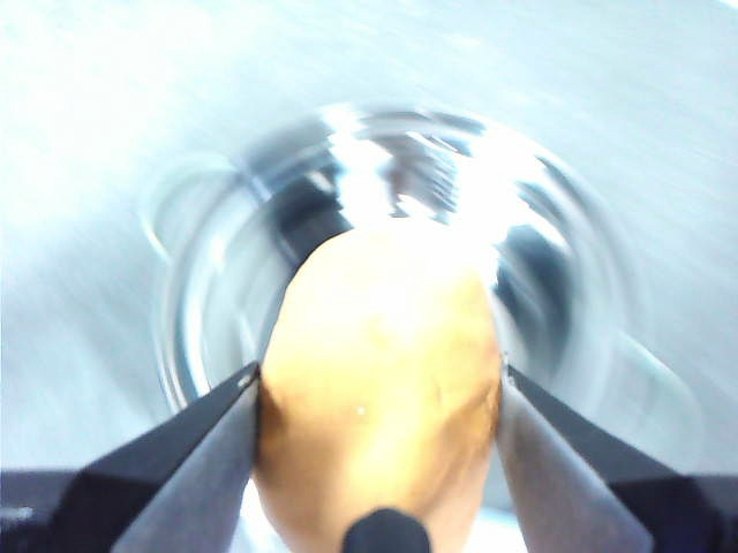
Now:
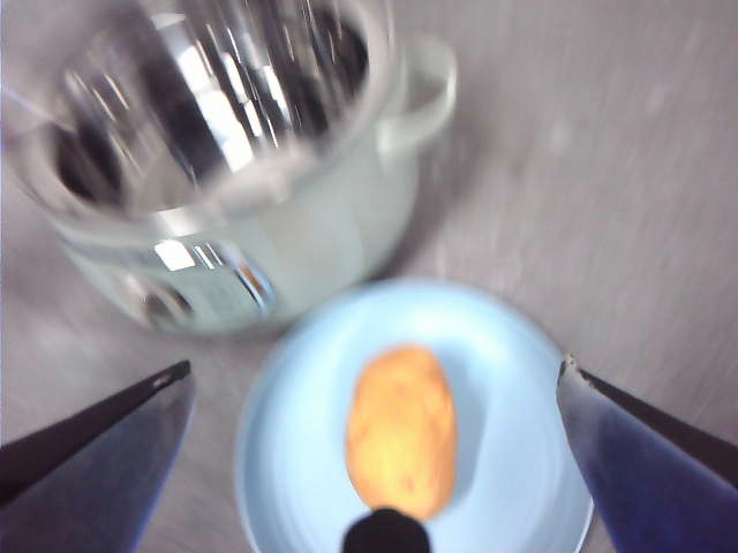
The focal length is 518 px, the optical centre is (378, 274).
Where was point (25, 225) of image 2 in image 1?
[114, 255]
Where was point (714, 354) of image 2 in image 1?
out of view
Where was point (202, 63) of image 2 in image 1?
[366, 185]
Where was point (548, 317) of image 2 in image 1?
out of view
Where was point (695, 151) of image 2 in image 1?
out of view
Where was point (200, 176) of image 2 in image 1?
hidden
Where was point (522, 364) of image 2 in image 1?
out of view
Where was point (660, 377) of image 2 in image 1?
out of view
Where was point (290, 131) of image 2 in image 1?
hidden
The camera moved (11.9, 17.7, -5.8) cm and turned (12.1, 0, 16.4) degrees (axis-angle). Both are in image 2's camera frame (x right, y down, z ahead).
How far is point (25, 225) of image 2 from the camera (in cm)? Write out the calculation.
In image 1: (114, 255)
Lens distortion: small
With the camera's turn undone = (114, 255) rotated by (-12.1, 0, -16.4) degrees = (127, 442)
Shift in y = 442 - 225 = 217 px
Pixels from centre = 442 - 274 = 168 px
Depth = (focal length * move down - pixels from centre * move ahead) / shift = (518 * 17.7 - 168 * (-5.8)) / 217 = (9168.6 - (-974.4)) / 217 = 10143 / 217 = 46.7 cm
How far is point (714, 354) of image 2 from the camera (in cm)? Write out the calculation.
In image 1: out of view, so can't triangulate
Depth: about 31.9 cm
